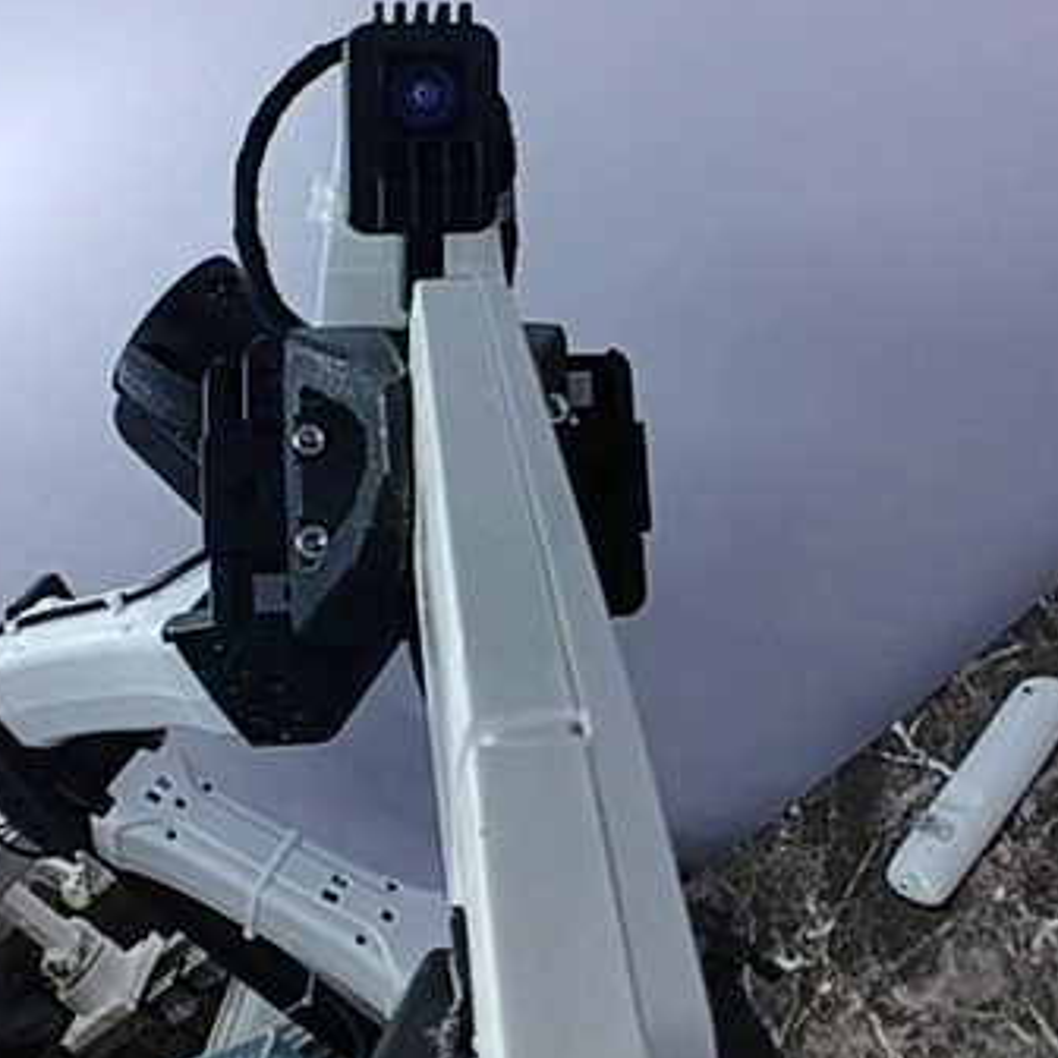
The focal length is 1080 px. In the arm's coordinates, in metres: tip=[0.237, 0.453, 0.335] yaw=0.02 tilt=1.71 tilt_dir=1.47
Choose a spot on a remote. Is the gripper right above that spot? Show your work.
Remote: at (533, 823)
Going straight down, the gripper lands: below the image
Gap right in the image ≈ 0.013 m
Gap up in the image ≈ -0.006 m (as if seen from straight overhead; perspective puts the point's pixel above the landing spot)
Image right, in the arm's axes = (cos(yaw), sin(yaw)) = (cos(0.02), sin(0.02)) = (1.000, 0.020)
Image up, in the arm's axes = (-sin(yaw), cos(yaw)) = (-0.020, 1.000)
Move = gap right × image right + gap up × image up = 0.013 × (1.000, 0.020) + (-0.006) × (-0.020, 1.000) = (0.013, -0.006) m
New position = tip + move = (0.237, 0.453) + (0.013, -0.006) = (0.250, 0.447) m
Length of the move = √(0.013² + (-0.006)²) = 0.014 m
Lined up (within 0.02 m)? 0.014 < 0.02, so yes
